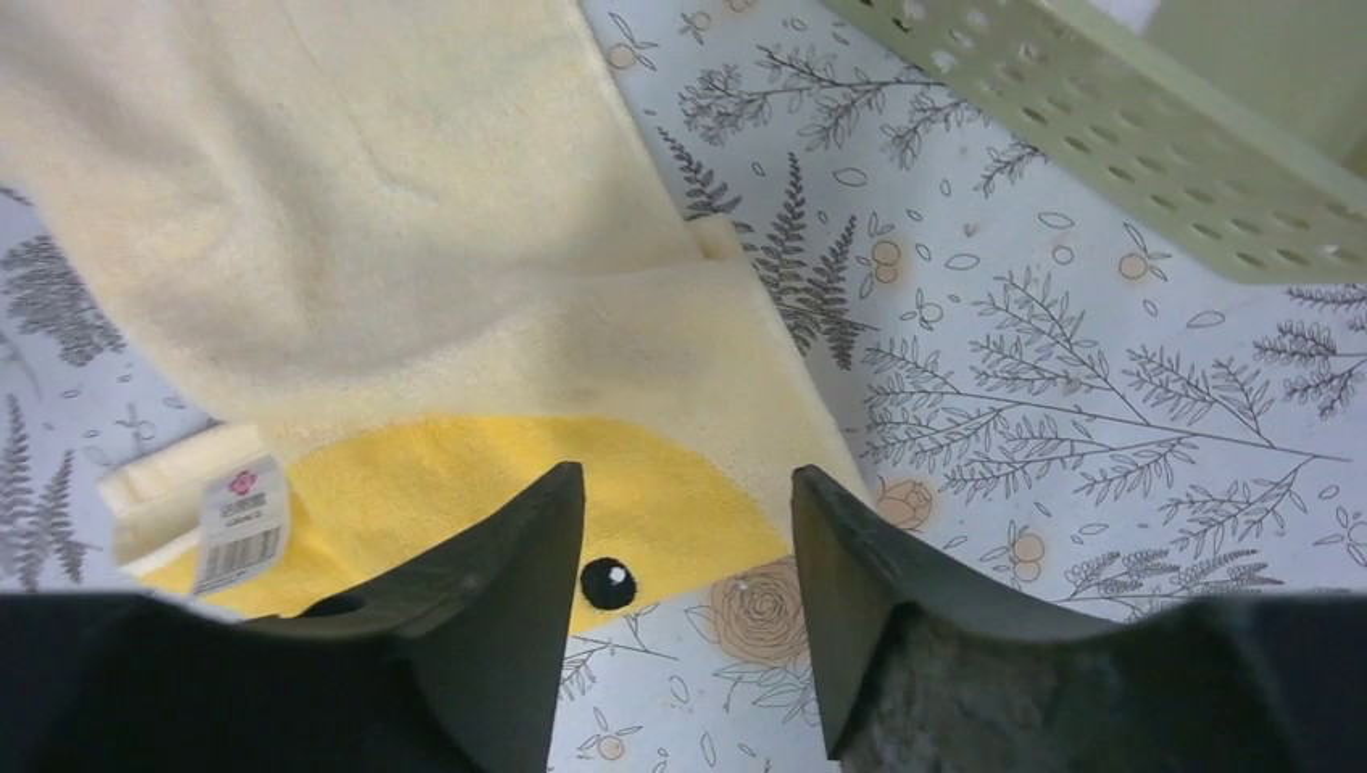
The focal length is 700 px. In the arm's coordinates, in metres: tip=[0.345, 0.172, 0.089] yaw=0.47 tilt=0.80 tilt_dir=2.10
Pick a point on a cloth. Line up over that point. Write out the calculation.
Cloth: at (373, 234)
Going straight down, the gripper lands at: (703, 430)
Gap right in the image ≈ -0.111 m
Gap up in the image ≈ 0.064 m
Image right, in the arm's axes = (cos(yaw), sin(yaw)) = (cos(0.47), sin(0.47)) = (0.892, 0.453)
Image up, in the arm's axes = (-sin(yaw), cos(yaw)) = (-0.453, 0.892)
Move = gap right × image right + gap up × image up = -0.111 × (0.892, 0.453) + 0.064 × (-0.453, 0.892) = (-0.128, 0.007) m
Goal = tip + move = (0.345, 0.172) + (-0.128, 0.007) = (0.217, 0.179) m
Distance to move = √((-0.128)² + 0.007²) = 0.128 m
Lined up to begin with (within 0.02 m)? 0.128 ≥ 0.02, so no
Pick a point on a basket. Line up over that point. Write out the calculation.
Basket: at (1198, 116)
Going straight down, the gripper lands at: (703, 430)
Gap right in the image ≈ 0.106 m
Gap up in the image ≈ 0.075 m
Image right, in the arm's axes = (cos(yaw), sin(yaw)) = (cos(0.47), sin(0.47)) = (0.892, 0.453)
Image up, in the arm's axes = (-sin(yaw), cos(yaw)) = (-0.453, 0.892)
Move = gap right × image right + gap up × image up = 0.106 × (0.892, 0.453) + 0.075 × (-0.453, 0.892) = (0.061, 0.115) m
Goal = tip + move = (0.345, 0.172) + (0.061, 0.115) = (0.406, 0.287) m
Distance to move = √(0.061² + 0.115²) = 0.130 m
Lined up to begin with (within 0.02 m)? 0.130 ≥ 0.02, so no
